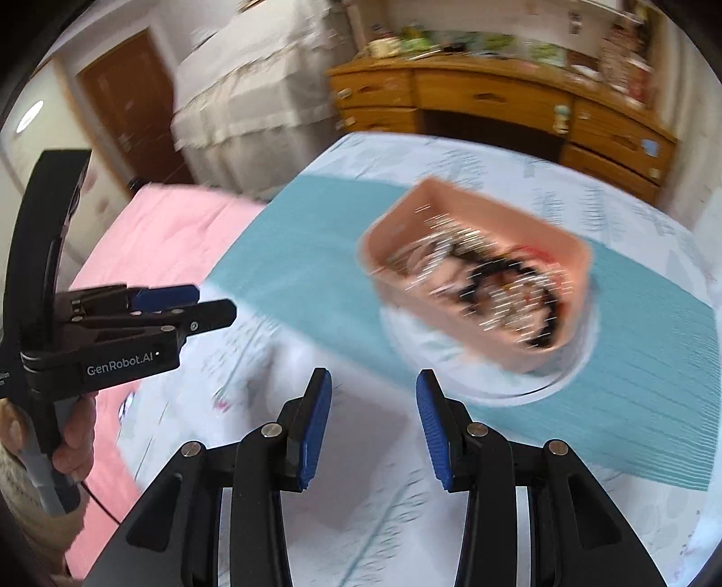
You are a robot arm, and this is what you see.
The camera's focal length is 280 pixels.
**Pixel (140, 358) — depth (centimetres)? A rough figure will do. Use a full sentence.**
As far as I can tell, pixel (140, 358) is 8 centimeters from the camera.

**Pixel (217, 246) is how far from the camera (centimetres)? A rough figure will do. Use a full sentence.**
Relative to the camera, pixel (217, 246) sits at a depth of 57 centimeters.

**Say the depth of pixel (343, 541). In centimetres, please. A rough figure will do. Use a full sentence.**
Pixel (343, 541) sits 15 centimeters from the camera.

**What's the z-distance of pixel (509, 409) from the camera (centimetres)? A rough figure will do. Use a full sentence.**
Relative to the camera, pixel (509, 409) sits at a depth of 18 centimeters.

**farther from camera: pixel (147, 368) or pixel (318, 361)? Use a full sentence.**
Between pixel (147, 368) and pixel (318, 361), the object deeper in the scene is pixel (318, 361).

